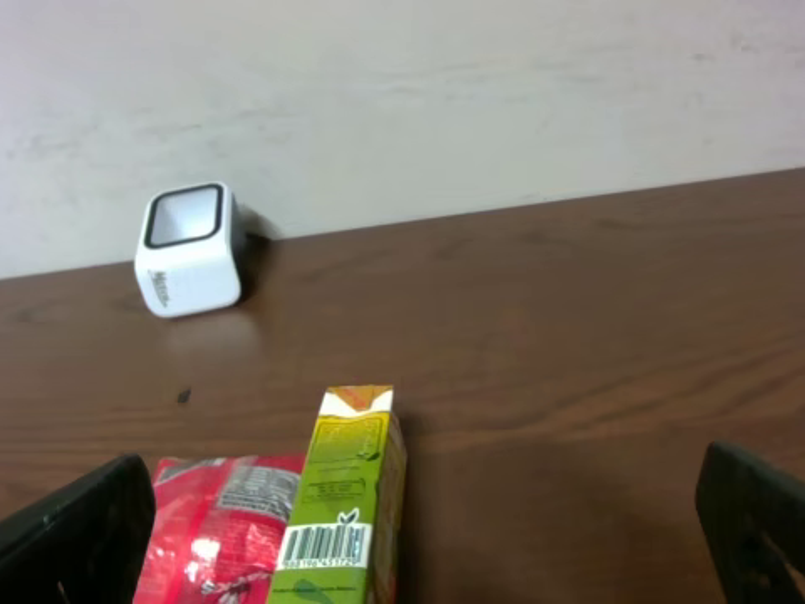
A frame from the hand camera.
Looking down from my wrist, is the barcode seen at (321, 546) off to my left?
A. No B. Yes
-> B
How far above or below the gripper's pointing line does the barcode seen at (321, 546) sit in the in-hand camera?
A. up: 11 cm B. down: 11 cm
-> B
What's the z-distance of the barcode seen at (321, 546) from the camera?
A. 22 cm B. 38 cm
-> A
